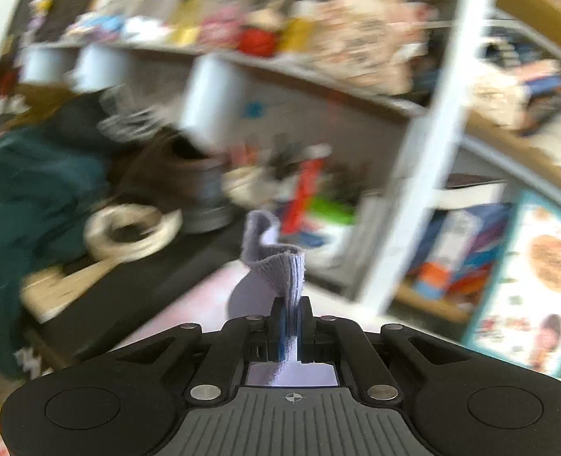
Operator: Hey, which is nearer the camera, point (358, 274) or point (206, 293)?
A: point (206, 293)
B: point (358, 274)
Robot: A
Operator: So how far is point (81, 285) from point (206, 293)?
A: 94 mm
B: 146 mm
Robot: B
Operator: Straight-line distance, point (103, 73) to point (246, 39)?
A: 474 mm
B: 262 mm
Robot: A
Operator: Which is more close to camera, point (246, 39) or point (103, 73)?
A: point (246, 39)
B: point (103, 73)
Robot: A
